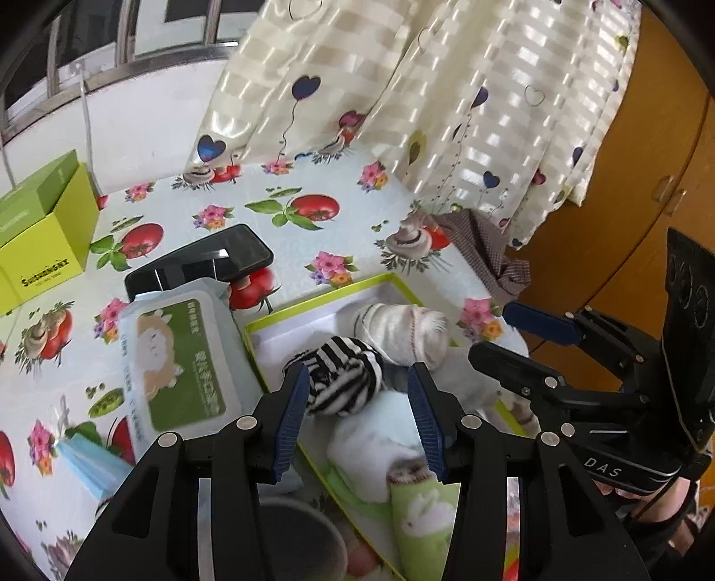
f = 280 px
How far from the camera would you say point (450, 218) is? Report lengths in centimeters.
Point (450, 218) lies at roughly 60.6 centimetres from the camera.
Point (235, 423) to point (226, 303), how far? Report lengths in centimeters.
In the real scene, point (235, 423) and point (226, 303) are separated by 14.8 centimetres, point to point.
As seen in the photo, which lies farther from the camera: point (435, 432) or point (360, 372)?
Seen from the camera, of point (435, 432) and point (360, 372) the further one is point (360, 372).
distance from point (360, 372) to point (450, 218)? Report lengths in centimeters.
The distance of point (360, 372) from point (450, 218) is about 54.5 centimetres.
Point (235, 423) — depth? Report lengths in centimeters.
Point (235, 423) lies at roughly 7.4 centimetres from the camera.
